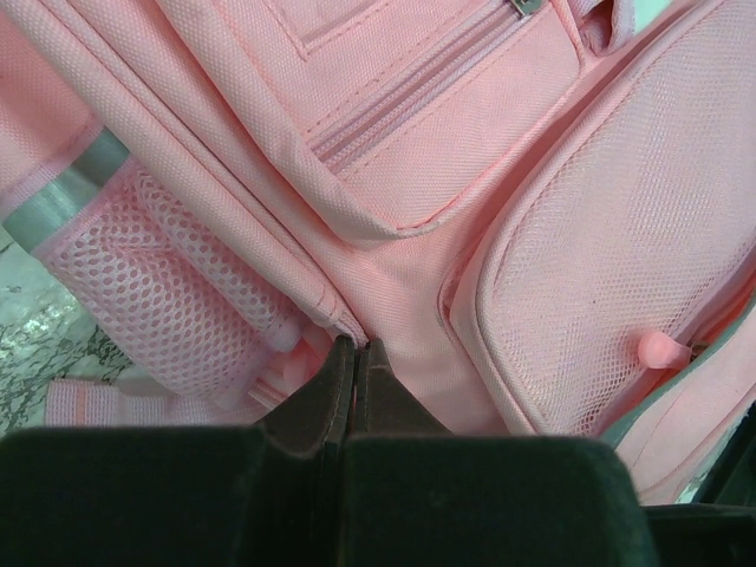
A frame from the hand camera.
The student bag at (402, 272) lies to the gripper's right.
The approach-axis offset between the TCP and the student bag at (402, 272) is 0.014 meters.
